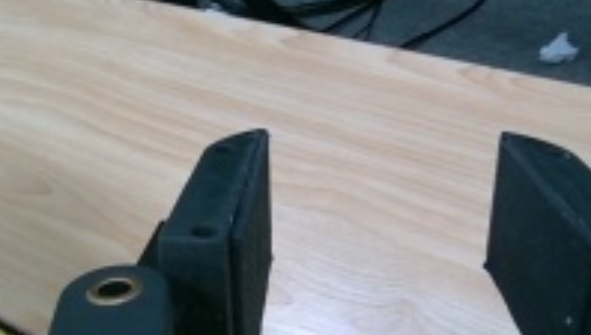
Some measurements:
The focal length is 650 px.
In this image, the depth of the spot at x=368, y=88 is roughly 37.4 cm.
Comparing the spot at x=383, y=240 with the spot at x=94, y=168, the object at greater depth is the spot at x=94, y=168.
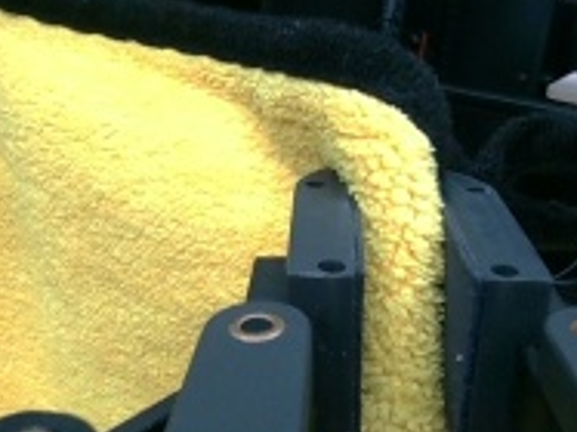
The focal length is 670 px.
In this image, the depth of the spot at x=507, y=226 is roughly 8.5 cm.
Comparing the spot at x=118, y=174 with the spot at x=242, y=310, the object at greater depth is the spot at x=118, y=174.
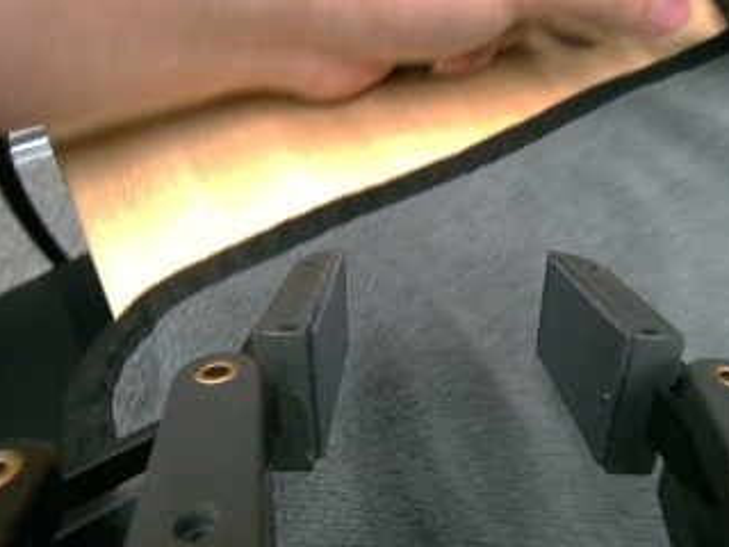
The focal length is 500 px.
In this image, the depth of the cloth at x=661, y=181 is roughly 16.5 cm.
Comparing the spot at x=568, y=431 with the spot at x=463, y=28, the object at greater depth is the spot at x=463, y=28.
